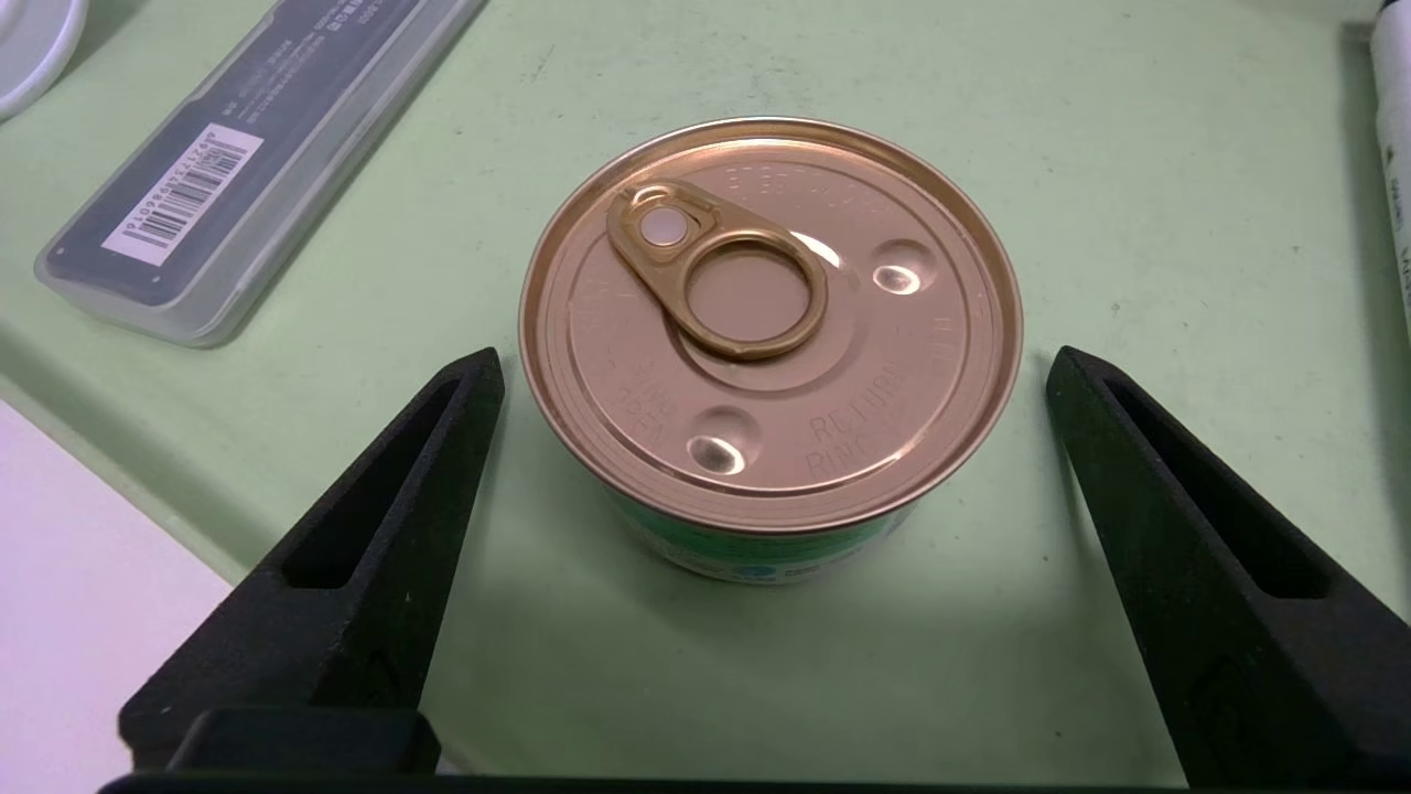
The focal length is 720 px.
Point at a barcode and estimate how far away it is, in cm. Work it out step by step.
Location: (183, 194)
Edge pixels: (129, 256), (235, 130)
Span in pixels = √((235 − 129)² + (256 − 130)²) = 165 px
Physical span ≈ 3.3 cm
Distance = focal length × physical span / span in pixels = 720 × 3.3 / 165 = 14.4 cm
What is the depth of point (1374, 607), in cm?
6.9
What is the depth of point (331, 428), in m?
0.13
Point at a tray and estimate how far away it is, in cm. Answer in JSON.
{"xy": [1149, 128], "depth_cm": 15.4}
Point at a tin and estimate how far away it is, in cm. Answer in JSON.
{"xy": [772, 315], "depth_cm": 9.7}
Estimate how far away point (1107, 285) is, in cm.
13.7
